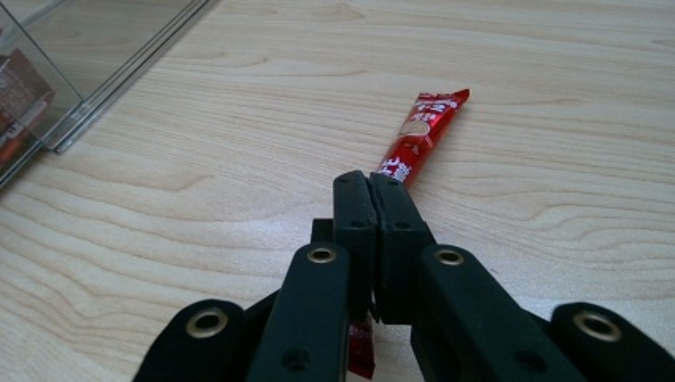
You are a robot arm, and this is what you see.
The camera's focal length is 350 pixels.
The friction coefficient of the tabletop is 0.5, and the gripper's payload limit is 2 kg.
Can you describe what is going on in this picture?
A black two-fingered gripper reaches over a pale wood-grain surface, with its fingertips together above a slim, shiny red packet. A clear plastic container with something red inside sits in the upper left corner.

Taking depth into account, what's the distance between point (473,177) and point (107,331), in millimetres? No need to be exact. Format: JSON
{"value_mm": 158}

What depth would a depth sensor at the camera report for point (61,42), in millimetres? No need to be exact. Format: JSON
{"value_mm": 255}

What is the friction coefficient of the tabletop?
The tabletop's friction coefficient is 0.5.

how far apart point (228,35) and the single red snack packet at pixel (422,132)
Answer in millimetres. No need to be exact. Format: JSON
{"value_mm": 170}

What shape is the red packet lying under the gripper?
It is a long, narrow tube shape with a flattened end.

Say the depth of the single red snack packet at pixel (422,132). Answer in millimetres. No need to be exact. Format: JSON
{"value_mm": 150}

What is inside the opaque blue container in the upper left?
The container there is clear, not opaque blue, and it has something red inside.

